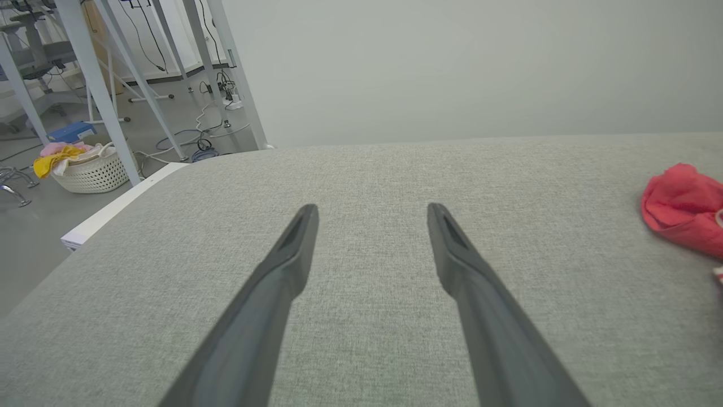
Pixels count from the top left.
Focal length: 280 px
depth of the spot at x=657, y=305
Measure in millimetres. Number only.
148
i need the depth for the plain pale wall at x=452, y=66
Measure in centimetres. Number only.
51.1
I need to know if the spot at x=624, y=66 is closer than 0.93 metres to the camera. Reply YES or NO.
YES
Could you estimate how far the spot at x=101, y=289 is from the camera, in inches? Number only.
8.4
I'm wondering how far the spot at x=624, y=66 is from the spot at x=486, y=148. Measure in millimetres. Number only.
399
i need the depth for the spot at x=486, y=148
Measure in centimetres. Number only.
32.3
